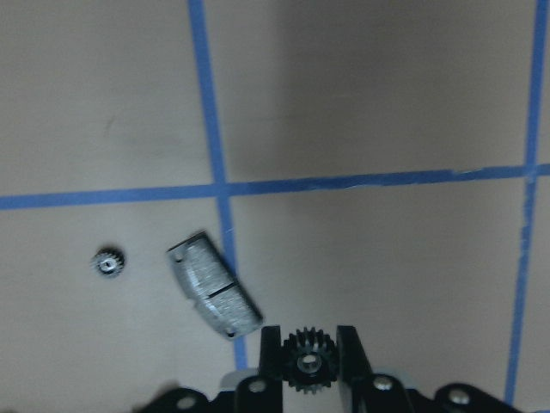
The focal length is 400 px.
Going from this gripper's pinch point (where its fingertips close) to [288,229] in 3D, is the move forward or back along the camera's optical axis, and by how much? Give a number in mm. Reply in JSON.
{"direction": "forward", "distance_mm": 147}

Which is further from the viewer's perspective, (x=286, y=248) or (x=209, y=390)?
(x=209, y=390)

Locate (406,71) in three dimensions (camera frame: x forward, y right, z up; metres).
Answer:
(0.285, 0.093, 0.098)

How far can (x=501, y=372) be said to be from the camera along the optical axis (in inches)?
14.29

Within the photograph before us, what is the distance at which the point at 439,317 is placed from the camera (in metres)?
0.341

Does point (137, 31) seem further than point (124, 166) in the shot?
No

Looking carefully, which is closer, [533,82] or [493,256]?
[533,82]

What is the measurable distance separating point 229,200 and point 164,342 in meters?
0.129

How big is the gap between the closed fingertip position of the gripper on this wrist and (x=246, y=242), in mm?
154

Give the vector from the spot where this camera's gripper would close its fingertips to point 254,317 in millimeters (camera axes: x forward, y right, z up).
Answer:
(152, -30, -29)

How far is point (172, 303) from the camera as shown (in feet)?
1.026

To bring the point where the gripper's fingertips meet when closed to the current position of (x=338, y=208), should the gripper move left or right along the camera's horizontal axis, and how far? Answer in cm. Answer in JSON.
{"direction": "right", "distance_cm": 3.4}

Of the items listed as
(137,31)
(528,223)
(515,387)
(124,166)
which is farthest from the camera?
(515,387)

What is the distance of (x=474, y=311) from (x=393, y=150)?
0.535ft

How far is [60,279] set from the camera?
0.299m

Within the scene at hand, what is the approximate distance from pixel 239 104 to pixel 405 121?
12.2 cm

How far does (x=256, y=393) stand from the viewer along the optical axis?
4.33 inches

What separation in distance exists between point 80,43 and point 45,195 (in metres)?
0.107

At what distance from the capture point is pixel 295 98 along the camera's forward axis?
282 millimetres

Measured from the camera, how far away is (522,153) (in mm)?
310

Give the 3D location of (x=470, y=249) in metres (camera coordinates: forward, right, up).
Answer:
(0.327, 0.159, -0.034)

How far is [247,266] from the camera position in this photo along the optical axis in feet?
1.021

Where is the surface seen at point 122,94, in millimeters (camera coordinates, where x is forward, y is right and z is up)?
(271, -105, 77)

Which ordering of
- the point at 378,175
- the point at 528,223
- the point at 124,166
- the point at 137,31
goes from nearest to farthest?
the point at 137,31 < the point at 124,166 < the point at 378,175 < the point at 528,223

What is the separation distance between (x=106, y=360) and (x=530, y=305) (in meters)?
0.362

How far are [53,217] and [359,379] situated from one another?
25.6cm

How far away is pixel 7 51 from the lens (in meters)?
0.257
